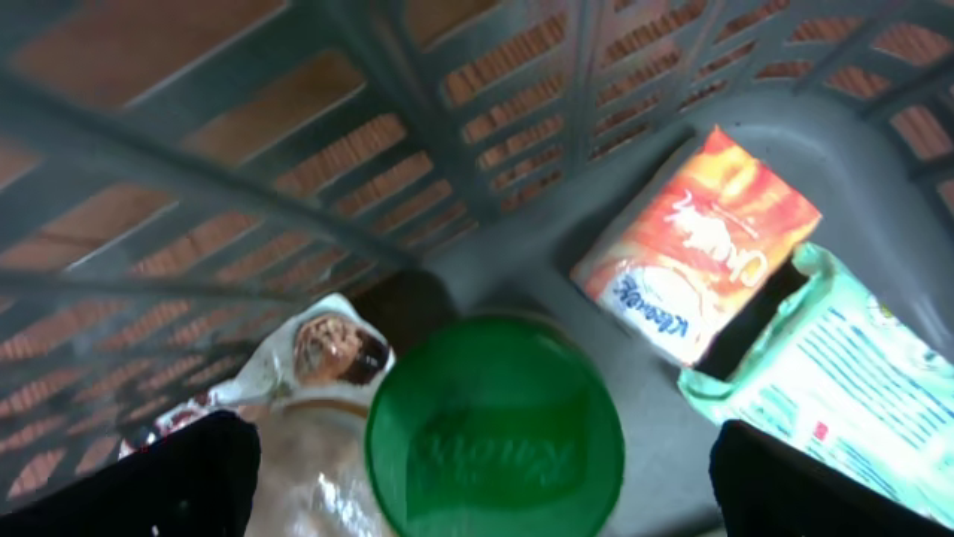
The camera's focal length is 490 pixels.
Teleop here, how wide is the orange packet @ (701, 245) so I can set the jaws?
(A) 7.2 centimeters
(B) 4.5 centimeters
A
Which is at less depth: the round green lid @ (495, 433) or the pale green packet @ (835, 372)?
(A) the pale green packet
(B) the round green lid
B
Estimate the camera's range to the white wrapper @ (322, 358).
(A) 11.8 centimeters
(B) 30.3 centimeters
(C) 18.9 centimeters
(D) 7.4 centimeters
C
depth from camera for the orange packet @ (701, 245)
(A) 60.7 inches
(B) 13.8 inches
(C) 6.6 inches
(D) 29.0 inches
C
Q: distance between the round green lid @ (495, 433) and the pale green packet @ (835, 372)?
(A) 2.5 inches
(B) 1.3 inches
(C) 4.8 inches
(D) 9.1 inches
C
